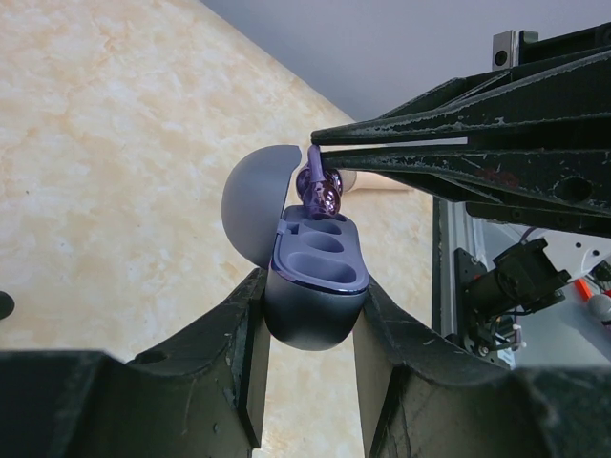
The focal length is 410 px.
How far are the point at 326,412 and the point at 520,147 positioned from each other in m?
0.33

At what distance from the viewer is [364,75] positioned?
0.75 meters

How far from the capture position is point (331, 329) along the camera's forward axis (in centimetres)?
10.9

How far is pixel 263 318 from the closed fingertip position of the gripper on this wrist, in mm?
31

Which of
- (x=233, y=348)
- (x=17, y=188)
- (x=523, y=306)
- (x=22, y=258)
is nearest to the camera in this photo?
(x=233, y=348)

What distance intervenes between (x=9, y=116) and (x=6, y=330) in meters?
0.20

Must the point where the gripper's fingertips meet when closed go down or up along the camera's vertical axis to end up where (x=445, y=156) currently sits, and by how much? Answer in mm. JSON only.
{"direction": "up", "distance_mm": 42}

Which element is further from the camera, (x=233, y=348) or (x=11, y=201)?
(x=11, y=201)

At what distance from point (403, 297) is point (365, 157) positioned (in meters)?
0.44

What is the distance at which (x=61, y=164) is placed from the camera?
373mm

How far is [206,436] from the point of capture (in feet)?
0.21

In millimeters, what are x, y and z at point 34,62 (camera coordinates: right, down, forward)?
(-274, -169, 417)

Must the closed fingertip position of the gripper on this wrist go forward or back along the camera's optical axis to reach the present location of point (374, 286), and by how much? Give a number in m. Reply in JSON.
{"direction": "back", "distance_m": 0.022}

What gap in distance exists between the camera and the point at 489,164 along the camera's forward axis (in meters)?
0.12

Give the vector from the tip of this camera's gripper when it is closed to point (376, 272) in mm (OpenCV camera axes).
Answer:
(92, 38, 395)

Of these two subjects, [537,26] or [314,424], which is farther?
[537,26]

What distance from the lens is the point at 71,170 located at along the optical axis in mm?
375

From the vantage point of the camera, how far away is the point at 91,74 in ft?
1.48

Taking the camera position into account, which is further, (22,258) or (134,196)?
(134,196)

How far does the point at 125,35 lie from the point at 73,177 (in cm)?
24.6

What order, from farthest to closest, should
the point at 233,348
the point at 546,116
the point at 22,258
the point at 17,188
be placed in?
the point at 17,188
the point at 22,258
the point at 546,116
the point at 233,348

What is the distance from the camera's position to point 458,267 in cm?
64.6

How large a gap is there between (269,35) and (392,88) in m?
0.24

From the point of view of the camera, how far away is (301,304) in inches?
4.13

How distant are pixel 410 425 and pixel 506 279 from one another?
561 mm

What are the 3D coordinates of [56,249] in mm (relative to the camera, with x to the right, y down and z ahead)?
(-199, 16, 331)

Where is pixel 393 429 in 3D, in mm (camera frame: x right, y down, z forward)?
(17, 38, 77)
